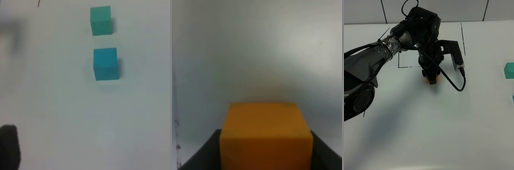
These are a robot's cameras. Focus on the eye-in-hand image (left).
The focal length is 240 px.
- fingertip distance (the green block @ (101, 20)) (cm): 34
